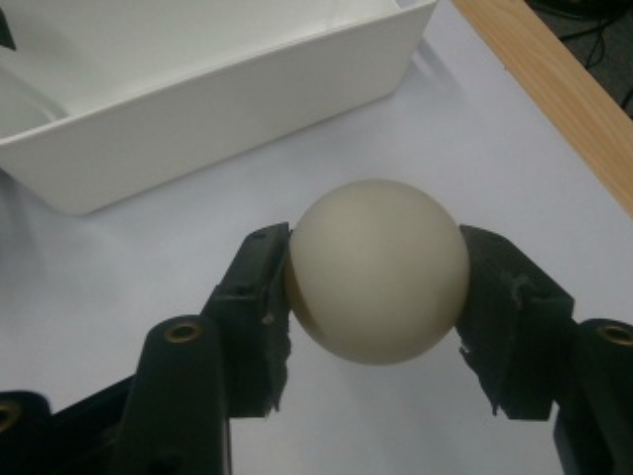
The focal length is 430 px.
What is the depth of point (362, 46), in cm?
26.4
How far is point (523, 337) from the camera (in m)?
0.072
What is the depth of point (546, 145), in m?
0.350
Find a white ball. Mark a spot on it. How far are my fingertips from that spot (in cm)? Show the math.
Where the fingertips would meet: pixel (363, 262), depth ≈ 11.2 cm
White ball: pixel (378, 262), depth ≈ 8.2 cm
Ahead = object depth - fingertip depth = 8.2 - 11.2 = -3.0 cm
Right of the fingertips ≈ 0.0 cm
Down from the fingertips ≈ -0.2 cm
Distance = sqrt(ahead^2 + right^2 + down^2) = sqrt((-3.0)^2 + 0.0^2 + (-0.2)^2) = 3.0 cm
